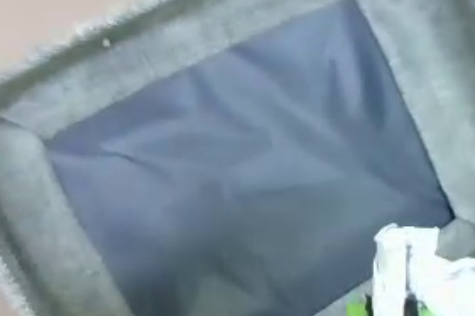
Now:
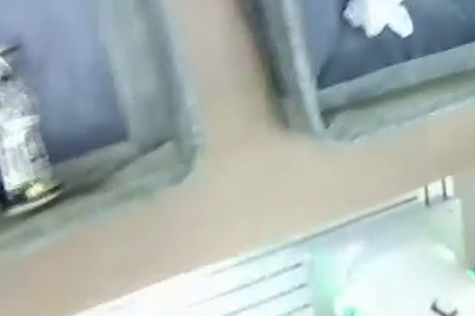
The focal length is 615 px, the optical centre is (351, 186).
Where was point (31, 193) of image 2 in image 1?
out of view
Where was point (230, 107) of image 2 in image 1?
out of view
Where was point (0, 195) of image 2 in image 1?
out of view
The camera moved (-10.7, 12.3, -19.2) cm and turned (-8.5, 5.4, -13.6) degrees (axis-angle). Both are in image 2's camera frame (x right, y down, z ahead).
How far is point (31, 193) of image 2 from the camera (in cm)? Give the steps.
In image 1: out of view, so can't triangulate
Estimated depth ≈ 37.0 cm
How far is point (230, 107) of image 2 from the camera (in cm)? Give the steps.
In image 1: out of view, so can't triangulate
Estimated depth ≈ 49.2 cm
